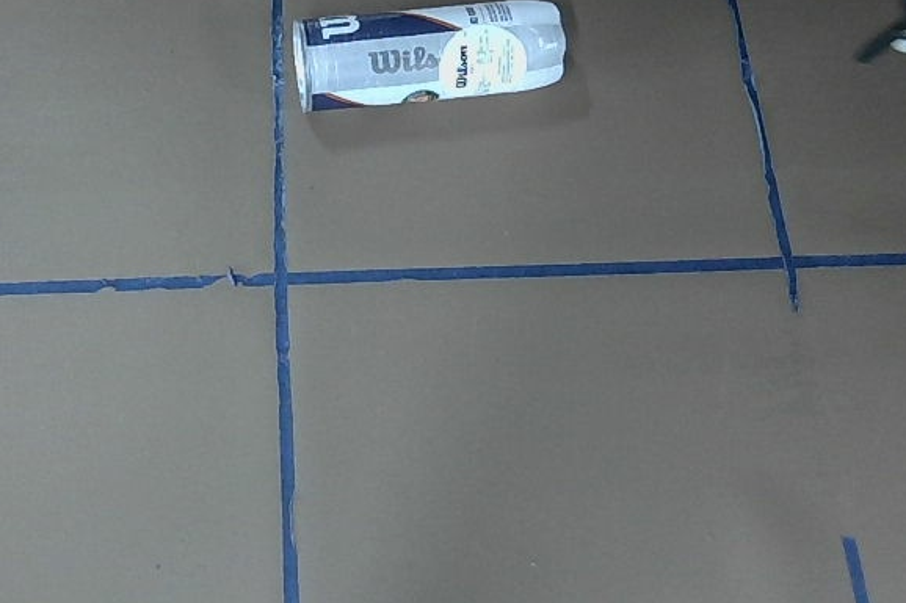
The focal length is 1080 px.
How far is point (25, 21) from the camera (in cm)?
92.0
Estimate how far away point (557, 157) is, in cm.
88.5
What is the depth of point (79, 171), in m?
0.861
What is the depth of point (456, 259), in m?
0.844
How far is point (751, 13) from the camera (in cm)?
95.7
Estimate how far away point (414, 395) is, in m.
0.801
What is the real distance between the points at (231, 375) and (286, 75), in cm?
25.3
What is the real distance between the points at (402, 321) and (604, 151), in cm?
22.3
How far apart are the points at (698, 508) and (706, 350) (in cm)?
11.6
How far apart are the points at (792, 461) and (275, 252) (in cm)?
41.3
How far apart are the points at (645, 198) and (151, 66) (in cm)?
42.0
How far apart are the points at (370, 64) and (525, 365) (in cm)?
25.9
